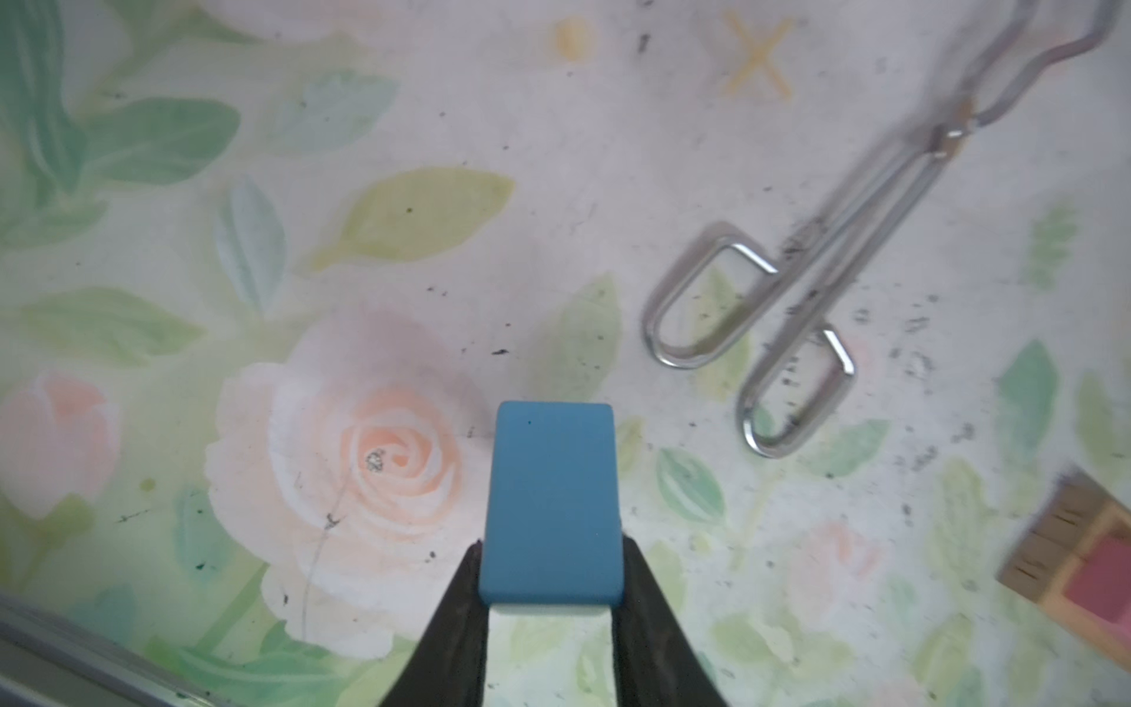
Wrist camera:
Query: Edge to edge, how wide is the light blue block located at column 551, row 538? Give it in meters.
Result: Approximately 0.027 m.
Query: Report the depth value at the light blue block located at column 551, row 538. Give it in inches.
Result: Depth: 3.1 in.
